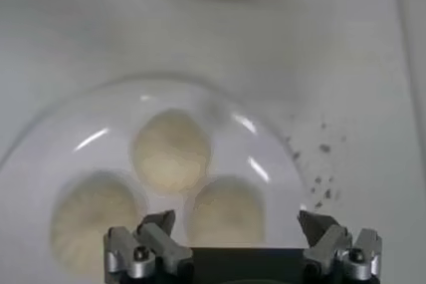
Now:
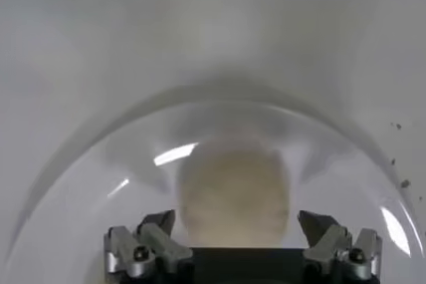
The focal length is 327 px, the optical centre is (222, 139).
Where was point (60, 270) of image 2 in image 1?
[36, 196]
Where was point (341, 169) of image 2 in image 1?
[249, 136]
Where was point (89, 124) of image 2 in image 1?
[69, 95]
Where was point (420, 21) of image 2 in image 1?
[306, 49]
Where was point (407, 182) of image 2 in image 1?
[298, 153]
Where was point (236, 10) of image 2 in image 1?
[181, 30]
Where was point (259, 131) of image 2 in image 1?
[192, 105]
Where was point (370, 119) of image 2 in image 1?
[272, 109]
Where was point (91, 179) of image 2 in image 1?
[68, 129]
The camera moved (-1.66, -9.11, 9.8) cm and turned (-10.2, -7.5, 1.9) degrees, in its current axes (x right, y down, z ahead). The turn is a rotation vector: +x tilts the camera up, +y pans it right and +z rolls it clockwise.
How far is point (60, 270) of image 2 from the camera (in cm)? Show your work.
In image 1: (36, 196)
Lens distortion: small
With the camera's turn undone = (36, 196) rotated by (10.2, 7.5, -1.9) degrees = (92, 140)
Shift in y = 140 - 270 = -130 px
Pixels from centre = 140 - 139 = 1 px
Depth = (focal length × move down - pixels from centre × move ahead) / shift = (327 × (-9.11) - 1 × 9.8) / (-130) = (-2978.97 - 9.8) / (-130) = -2988.77 / (-130) = 23.0 cm
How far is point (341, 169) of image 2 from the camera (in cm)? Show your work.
In image 1: (249, 136)
Lens distortion: small
With the camera's turn undone = (249, 136) rotated by (10.2, 7.5, -1.9) degrees = (293, 75)
Shift in y = 75 - 169 = -94 px
Pixels from centre = 75 - 139 = -64 px
Depth = (focal length × move down - pixels from centre × move ahead) / shift = (327 × (-9.11) - (-64) × 9.8) / (-94) = (-2978.97 - (-627.2)) / (-94) = -2351.77 / (-94) = 25.0 cm
